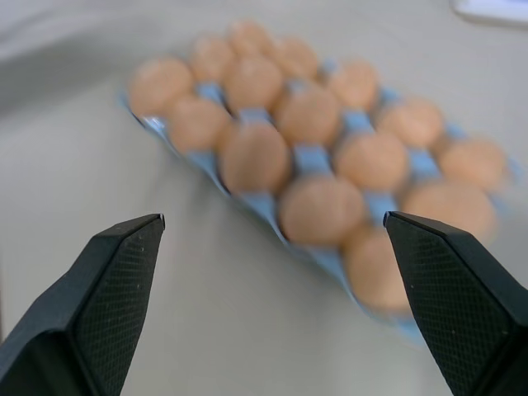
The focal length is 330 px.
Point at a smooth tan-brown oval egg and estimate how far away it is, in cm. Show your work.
Pixel: (149, 98)
Edges: (130, 109), (184, 63)
Apparent span = √((184 − 130)² + (109 − 63)²) = 71 px
Physical span ≈ 4.8 cm
Depth = focal length × physical span ÷ apparent span = 330 × 4.8 ÷ 71 = 22.3 cm
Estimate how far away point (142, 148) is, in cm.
21.6
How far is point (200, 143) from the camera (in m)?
0.187
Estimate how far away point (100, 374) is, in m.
0.061
